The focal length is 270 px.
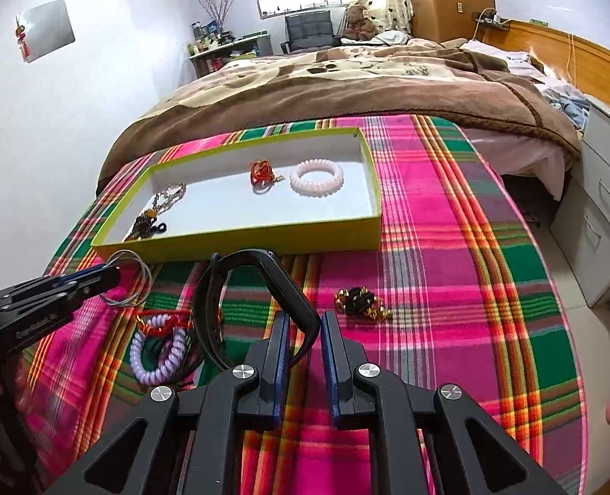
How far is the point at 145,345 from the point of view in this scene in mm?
164

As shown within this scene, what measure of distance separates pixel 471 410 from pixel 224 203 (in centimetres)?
26.3

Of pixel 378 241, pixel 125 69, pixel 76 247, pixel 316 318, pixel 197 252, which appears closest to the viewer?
pixel 316 318

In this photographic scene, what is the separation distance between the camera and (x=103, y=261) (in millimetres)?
244

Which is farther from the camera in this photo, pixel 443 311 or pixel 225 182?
pixel 225 182

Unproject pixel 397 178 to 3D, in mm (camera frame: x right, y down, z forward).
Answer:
(91, -69, 249)

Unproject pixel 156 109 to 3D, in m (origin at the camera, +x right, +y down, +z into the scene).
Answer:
(-0.578, -0.545, 0.829)

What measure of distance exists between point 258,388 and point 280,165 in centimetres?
25.9

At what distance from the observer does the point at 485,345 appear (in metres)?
0.127

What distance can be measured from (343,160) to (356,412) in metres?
0.260

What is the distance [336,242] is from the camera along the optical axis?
0.187m

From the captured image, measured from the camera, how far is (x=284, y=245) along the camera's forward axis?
0.193 meters

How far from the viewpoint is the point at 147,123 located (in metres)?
0.729

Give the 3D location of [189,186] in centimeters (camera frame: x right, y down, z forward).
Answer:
(-14.4, -7.7, 30.8)

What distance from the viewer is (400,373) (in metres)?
0.130

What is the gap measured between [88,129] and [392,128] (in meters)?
1.736

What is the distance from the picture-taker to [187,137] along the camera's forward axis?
26.83 inches

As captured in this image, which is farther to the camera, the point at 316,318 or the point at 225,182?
the point at 225,182

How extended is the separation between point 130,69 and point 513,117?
7.382 ft

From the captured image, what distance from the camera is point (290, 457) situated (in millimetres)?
108

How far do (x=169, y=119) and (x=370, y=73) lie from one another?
2.341 ft

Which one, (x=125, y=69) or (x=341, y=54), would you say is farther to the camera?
(x=125, y=69)

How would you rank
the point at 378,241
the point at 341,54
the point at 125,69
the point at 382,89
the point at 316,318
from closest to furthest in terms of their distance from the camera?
the point at 316,318
the point at 378,241
the point at 382,89
the point at 341,54
the point at 125,69
